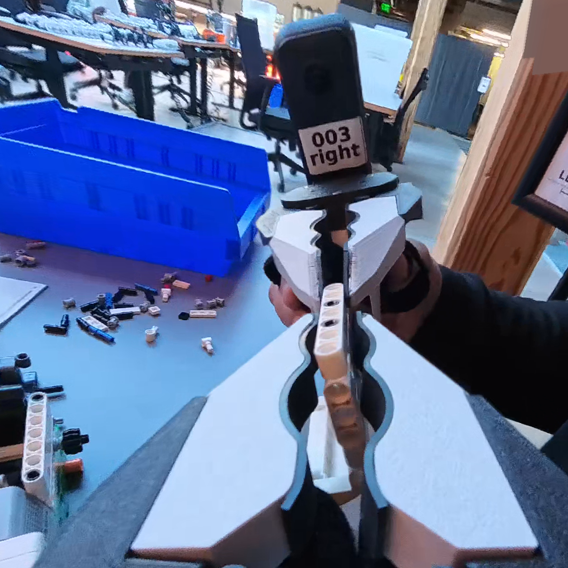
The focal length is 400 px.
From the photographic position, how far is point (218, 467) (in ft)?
0.245

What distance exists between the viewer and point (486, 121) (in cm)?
76.3

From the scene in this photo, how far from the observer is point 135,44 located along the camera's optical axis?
3.542 m

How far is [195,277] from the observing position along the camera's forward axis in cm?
48.0

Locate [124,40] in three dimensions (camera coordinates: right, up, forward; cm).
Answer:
(-108.7, 167.0, 349.3)

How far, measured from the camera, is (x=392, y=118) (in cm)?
338.3

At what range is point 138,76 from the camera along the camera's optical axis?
395.5 centimetres

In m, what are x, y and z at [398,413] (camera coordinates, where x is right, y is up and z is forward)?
(0.026, -0.029, 0.083)

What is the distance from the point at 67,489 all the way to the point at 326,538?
0.154 m

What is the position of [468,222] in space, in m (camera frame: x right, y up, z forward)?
(0.352, 0.110, 0.744)

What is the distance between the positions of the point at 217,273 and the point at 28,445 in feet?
1.012

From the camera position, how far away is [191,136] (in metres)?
0.617

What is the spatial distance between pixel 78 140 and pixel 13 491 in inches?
22.38

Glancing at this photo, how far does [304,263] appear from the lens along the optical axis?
0.545 feet

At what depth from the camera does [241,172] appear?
625 millimetres
